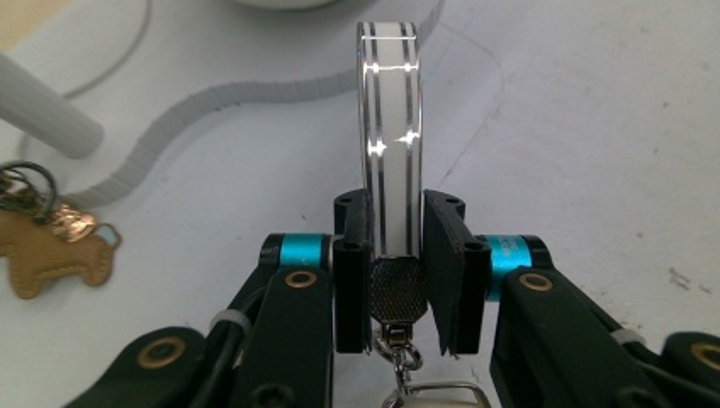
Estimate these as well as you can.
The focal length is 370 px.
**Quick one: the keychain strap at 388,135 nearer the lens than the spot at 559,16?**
yes

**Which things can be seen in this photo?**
In view are a black gripper with blue bands, a white and silver strap with a metal chain, a brown dog-shaped charm with a metal ring, a grey cylindrical post, a grey cable and a pale surface.

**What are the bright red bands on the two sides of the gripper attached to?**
The bands aren't red; they are turquoise blue, and they are attached to the black gripper arms.

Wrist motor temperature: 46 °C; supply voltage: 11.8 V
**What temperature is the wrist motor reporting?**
The wrist motor is reporting 46 °C.

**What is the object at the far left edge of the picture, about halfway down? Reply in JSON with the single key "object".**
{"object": "brown dog-shaped keychain charm"}

